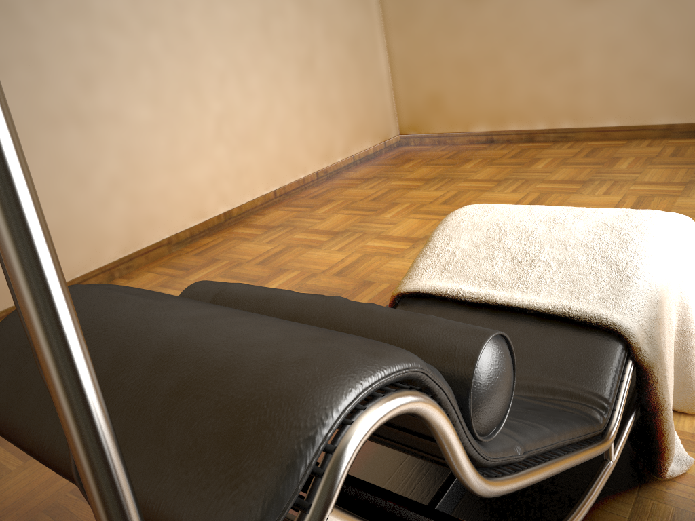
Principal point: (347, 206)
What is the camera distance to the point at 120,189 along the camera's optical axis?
10.7ft

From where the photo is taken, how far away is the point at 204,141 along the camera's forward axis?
3711 millimetres

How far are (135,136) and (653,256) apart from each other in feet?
9.10

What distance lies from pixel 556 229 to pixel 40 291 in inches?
54.7

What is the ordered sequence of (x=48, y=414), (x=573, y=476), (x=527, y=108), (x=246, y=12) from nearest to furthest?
(x=48, y=414) < (x=573, y=476) < (x=246, y=12) < (x=527, y=108)

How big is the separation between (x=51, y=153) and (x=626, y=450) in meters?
2.76

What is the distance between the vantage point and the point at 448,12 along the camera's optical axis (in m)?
4.77

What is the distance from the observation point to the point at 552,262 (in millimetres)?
1425

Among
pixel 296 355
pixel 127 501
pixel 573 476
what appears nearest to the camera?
pixel 127 501

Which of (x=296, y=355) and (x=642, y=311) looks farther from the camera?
(x=642, y=311)

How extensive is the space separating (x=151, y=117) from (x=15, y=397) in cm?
295

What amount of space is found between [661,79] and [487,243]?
10.4 ft

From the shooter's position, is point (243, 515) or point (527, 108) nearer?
point (243, 515)

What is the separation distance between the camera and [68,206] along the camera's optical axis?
3.05 meters

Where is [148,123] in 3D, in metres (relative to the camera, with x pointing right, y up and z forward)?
(-1.13, 0.47, 3.39)

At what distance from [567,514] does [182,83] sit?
3175 mm

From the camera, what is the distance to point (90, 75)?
3115 mm

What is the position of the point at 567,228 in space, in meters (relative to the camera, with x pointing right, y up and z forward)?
(0.55, -0.06, 1.51)

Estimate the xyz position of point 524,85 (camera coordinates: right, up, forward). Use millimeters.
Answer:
(1361, 926, 4597)

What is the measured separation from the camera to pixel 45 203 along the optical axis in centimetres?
296

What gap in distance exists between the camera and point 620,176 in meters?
3.48

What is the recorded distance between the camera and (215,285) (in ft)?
3.29

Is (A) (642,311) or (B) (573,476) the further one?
(B) (573,476)
